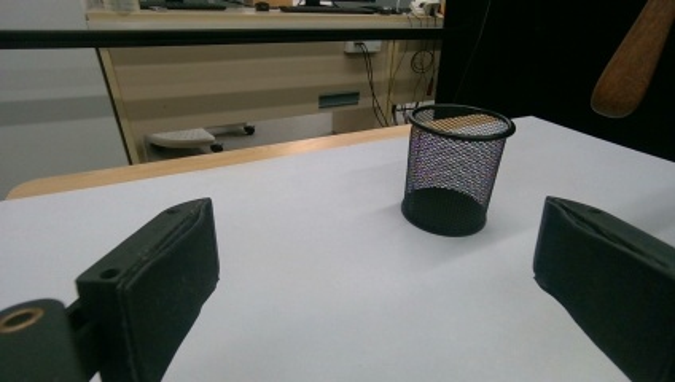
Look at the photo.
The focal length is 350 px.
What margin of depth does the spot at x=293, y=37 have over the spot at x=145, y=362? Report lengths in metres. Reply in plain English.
Looks like 1.025 metres.
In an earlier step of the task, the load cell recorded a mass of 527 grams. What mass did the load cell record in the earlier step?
The load cell recorded a mass of 527 grams.
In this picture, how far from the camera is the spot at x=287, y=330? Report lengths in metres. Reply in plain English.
Its depth is about 0.220 metres.
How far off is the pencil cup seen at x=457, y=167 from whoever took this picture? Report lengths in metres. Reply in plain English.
It's roughly 0.283 metres from the lens.
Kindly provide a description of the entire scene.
A black wire-mesh cup stands on a table with a white surface and a wooden edge, with dark gripper fingers on either side of the foreground. A rounded brown wooden object extends into view at the upper right against a dark background. Behind the table are a desk with items on top, hanging cables and part of a wheeled base on the floor.
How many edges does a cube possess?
Twelve edges.
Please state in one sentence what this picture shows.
The picture shows a black mesh cup standing on a white-covered table, viewed between the two dark fingers of a gripper.
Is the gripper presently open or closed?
It is open.
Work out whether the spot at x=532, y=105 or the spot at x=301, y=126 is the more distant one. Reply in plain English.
Probably the spot at x=301, y=126.
